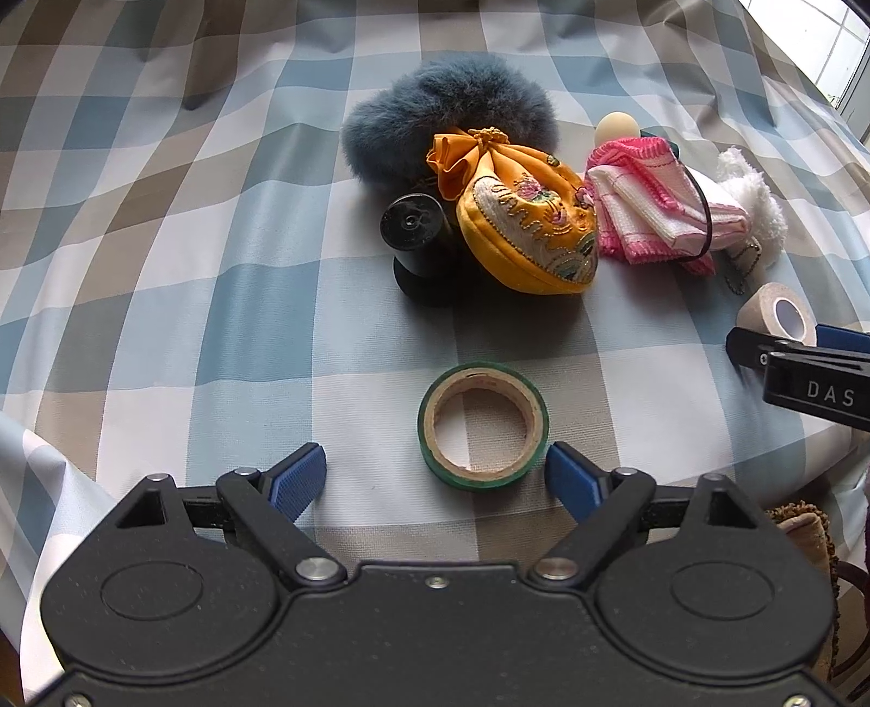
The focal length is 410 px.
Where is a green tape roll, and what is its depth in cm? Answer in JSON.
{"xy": [476, 376], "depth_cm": 15.3}
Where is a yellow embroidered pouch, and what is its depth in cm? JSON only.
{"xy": [523, 209], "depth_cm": 13.6}
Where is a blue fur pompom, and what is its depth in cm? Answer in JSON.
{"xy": [466, 92], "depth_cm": 15.4}
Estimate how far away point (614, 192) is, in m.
0.184
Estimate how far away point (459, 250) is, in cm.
15.2
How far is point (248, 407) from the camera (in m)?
0.161
